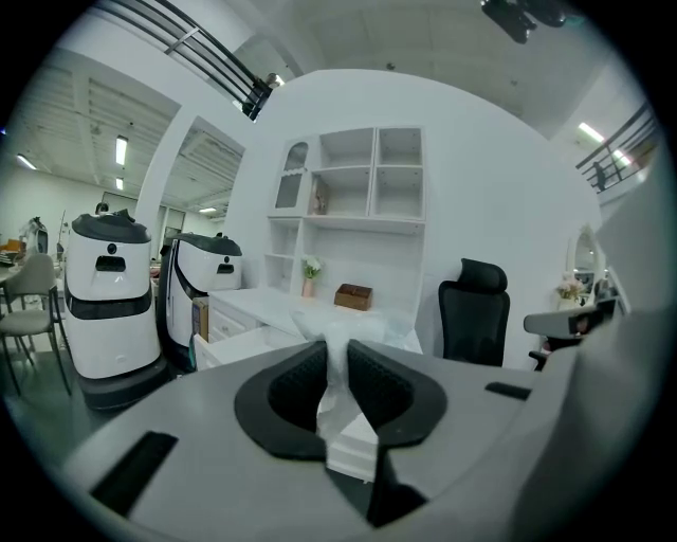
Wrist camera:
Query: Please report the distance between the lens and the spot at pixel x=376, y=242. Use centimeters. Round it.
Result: 101
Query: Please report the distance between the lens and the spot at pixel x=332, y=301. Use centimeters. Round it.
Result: 103
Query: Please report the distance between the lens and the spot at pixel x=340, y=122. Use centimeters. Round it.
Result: 115
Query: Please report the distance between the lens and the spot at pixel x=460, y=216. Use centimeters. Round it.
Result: 84
